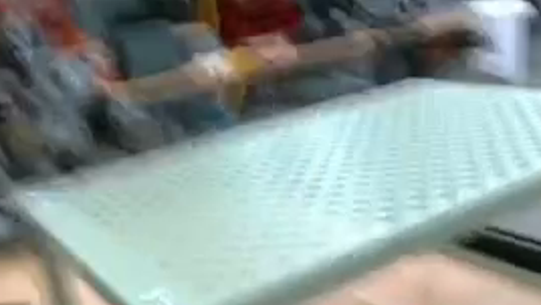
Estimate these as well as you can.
1. At what distance from the camera does the point at column 315, row 47 appear?
Approximately 3.13 m
2. Find the distance between the point at column 435, row 27 and the camera.
Approximately 3.53 m
3. How far does the point at column 297, row 1 sit from the point at column 315, row 47?
Approximately 0.24 m
4. The point at column 495, row 257 is how far from the camera?
Approximately 0.53 m
5. Order the point at column 249, row 166 and the point at column 297, row 1 by distance to the camera: which is closest?
The point at column 249, row 166
6. Camera-to-point at column 305, row 235 range?
Approximately 0.28 m
7. Along the viewing direction, how far away is the point at column 214, row 45?
Approximately 2.80 m
8. Now find how far the point at column 305, row 235 is from the point at column 249, row 166.
Approximately 0.13 m
